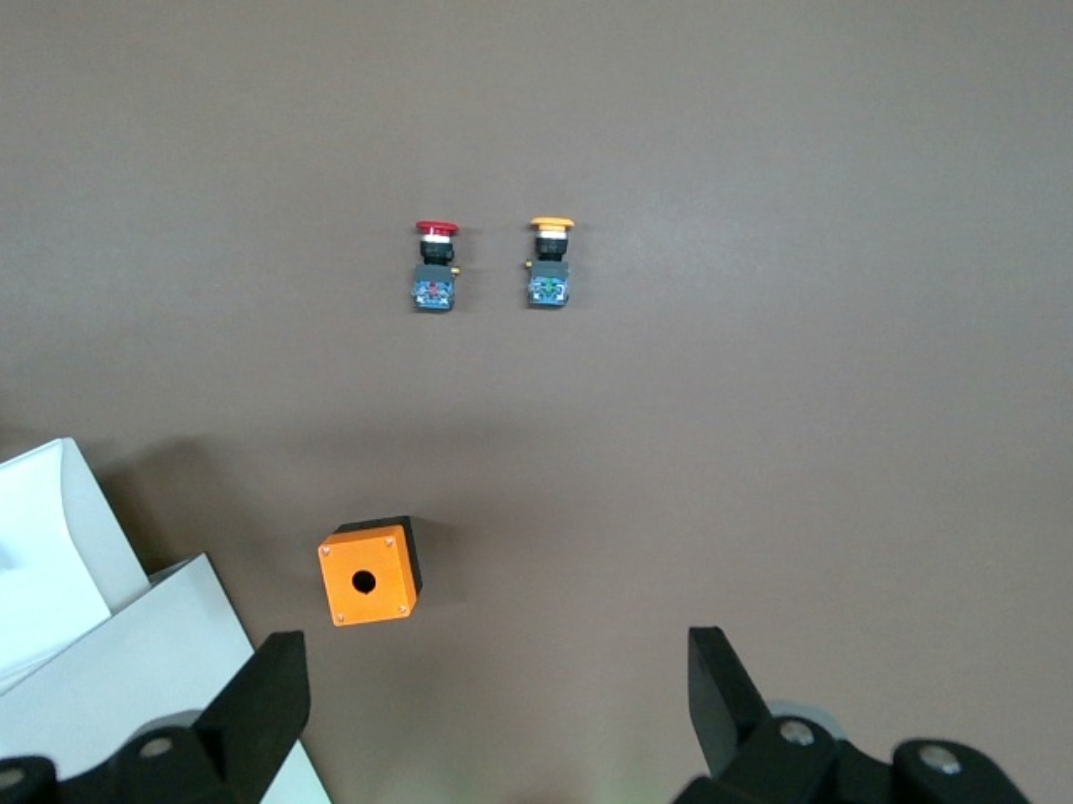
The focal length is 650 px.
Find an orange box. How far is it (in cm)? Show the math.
Position in the image: (371, 570)
Edges: (323, 578), (418, 564)
Apparent size = √((418 - 323)² + (578 - 564)²) = 96 px
Real size ≈ 8.6 cm
Depth = focal length · real size / apparent size = 650 · 8.6 / 96 = 58.2 cm
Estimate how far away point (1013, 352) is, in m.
0.606
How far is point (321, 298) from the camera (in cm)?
61.1
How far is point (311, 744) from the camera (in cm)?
67.2
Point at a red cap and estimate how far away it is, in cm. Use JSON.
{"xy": [433, 226], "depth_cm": 57.4}
